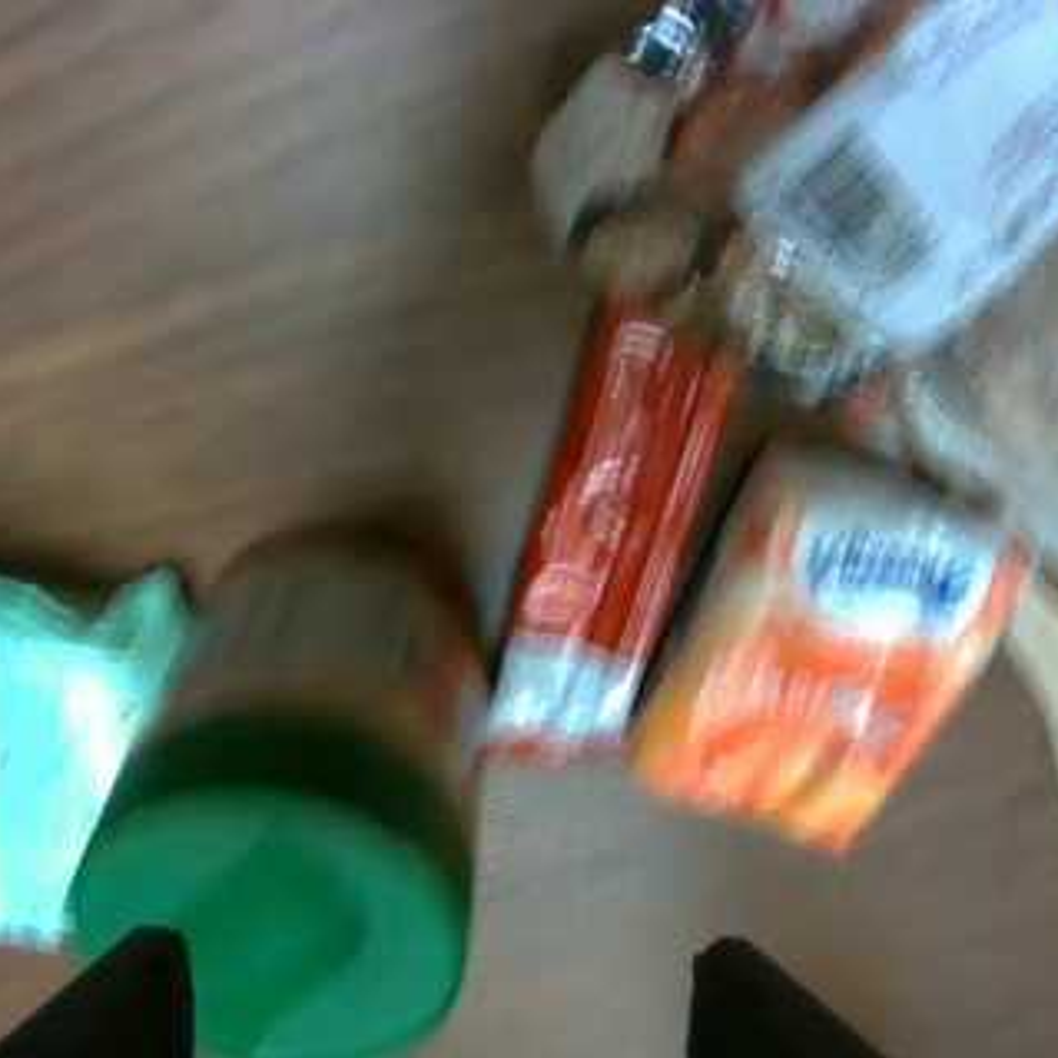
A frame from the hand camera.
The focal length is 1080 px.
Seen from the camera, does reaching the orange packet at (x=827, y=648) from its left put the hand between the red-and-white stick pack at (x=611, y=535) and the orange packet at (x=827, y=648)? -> yes
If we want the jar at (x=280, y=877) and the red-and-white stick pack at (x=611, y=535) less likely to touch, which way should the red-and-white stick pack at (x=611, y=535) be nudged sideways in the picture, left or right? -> right
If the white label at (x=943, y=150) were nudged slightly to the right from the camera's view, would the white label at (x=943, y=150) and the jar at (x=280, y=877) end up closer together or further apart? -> further apart
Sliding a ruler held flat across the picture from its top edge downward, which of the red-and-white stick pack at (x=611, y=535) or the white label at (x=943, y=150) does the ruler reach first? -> the white label
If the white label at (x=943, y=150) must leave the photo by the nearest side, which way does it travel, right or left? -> right
